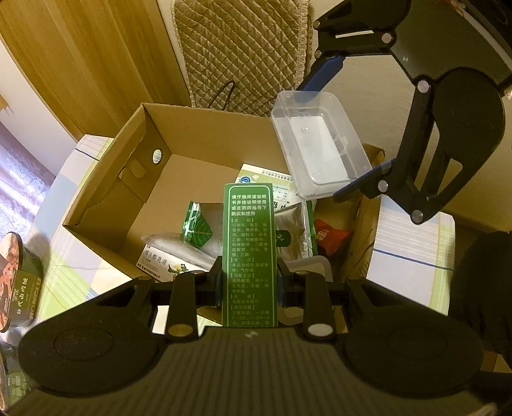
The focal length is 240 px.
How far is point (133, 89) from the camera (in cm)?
62.3
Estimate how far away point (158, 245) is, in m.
0.289
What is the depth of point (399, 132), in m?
0.725
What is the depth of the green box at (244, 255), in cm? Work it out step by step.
Real size ≈ 2.9 cm
Edge pixels: (222, 255), (275, 255)
Size in the image = 275 − 222 = 53 px
Distance = focal length × real size / size in the image = 240 × 2.9 / 53 = 13.1 cm
